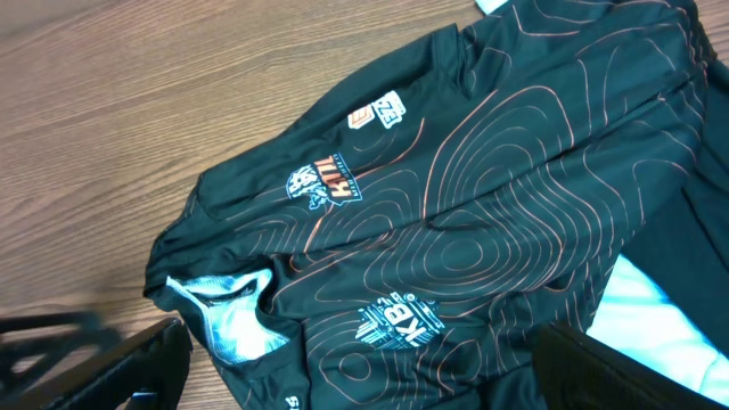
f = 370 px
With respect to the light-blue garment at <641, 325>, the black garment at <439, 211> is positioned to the left in the frame.
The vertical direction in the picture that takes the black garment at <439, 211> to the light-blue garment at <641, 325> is down.
